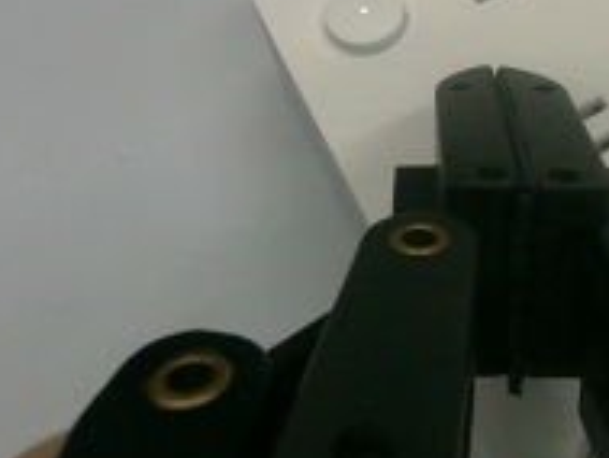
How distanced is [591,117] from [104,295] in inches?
4.03

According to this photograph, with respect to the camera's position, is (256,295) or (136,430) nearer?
(136,430)

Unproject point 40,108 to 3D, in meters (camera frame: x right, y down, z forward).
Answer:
(-0.061, -0.029, 0.179)

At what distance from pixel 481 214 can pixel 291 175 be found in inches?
3.13

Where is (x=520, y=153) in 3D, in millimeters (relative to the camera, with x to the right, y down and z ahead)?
(27, -9, 84)

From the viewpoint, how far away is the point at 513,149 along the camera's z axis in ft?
0.276

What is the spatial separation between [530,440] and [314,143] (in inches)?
3.15

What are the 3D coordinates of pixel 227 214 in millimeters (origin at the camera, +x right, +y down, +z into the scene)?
(-16, -3, 155)

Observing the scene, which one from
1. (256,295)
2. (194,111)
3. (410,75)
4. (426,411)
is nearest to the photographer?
(426,411)

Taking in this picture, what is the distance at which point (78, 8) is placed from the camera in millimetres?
190

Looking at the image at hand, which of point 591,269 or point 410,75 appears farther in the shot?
point 410,75

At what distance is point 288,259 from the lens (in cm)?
14.7

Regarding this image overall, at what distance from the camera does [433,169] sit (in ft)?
0.320

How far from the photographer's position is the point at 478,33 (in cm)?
12.1

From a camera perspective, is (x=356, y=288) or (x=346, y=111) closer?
(x=356, y=288)

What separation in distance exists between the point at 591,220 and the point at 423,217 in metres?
0.019

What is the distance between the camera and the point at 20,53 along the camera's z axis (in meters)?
0.188

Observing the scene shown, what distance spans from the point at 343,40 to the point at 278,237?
4.4cm

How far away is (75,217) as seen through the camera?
16.3 cm

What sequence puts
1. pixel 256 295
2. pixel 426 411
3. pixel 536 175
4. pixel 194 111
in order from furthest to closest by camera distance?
pixel 194 111 > pixel 256 295 > pixel 536 175 > pixel 426 411

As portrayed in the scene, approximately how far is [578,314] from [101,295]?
10.4 cm

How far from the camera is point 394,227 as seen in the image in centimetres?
7.8

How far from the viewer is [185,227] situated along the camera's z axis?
0.510 ft
